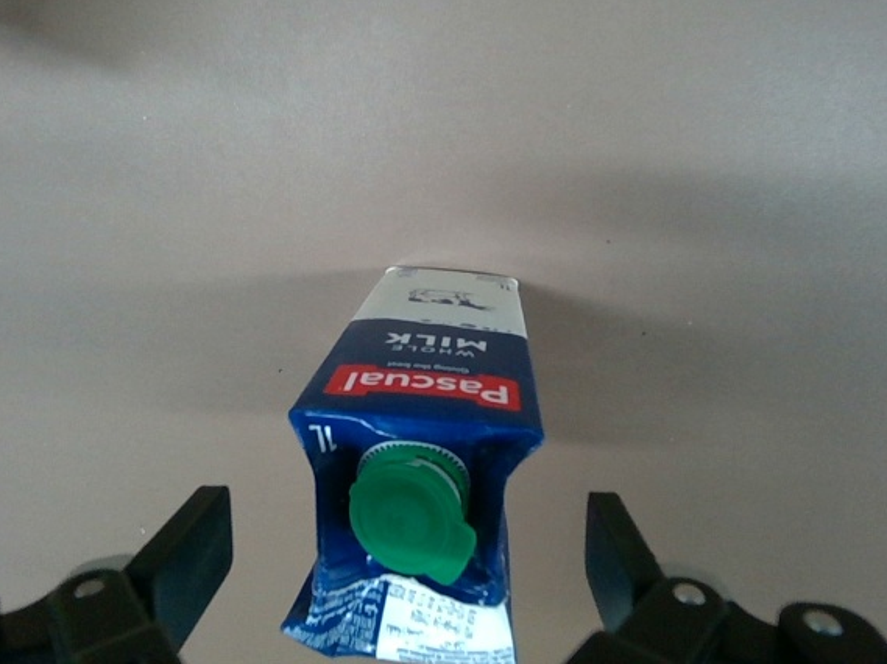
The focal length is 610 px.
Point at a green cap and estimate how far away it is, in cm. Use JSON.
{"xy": [409, 493], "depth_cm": 15.0}
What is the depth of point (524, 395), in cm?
18.2
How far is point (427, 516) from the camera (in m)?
0.150
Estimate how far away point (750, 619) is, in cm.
10.7
